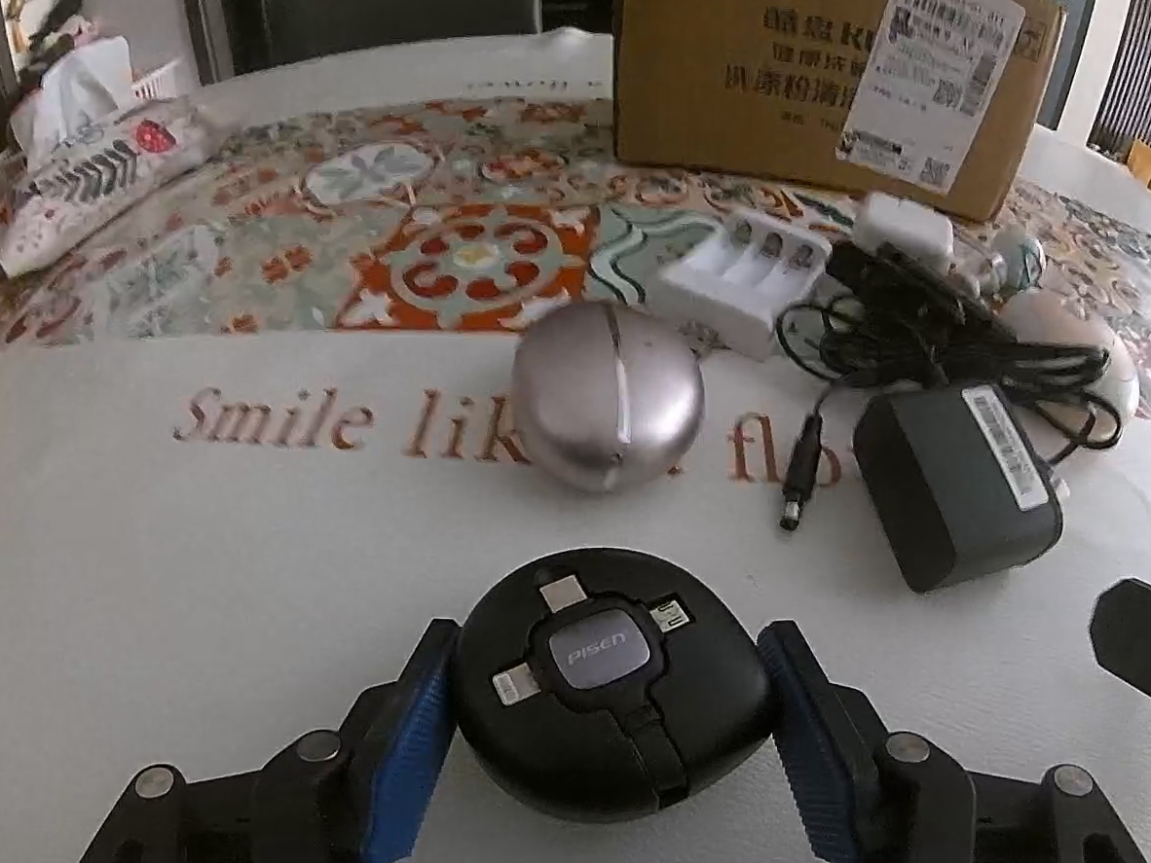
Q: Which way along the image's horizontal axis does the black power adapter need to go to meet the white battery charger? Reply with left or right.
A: left
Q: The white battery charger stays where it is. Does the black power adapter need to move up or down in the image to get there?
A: up
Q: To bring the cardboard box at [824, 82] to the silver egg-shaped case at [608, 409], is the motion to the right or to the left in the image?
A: left
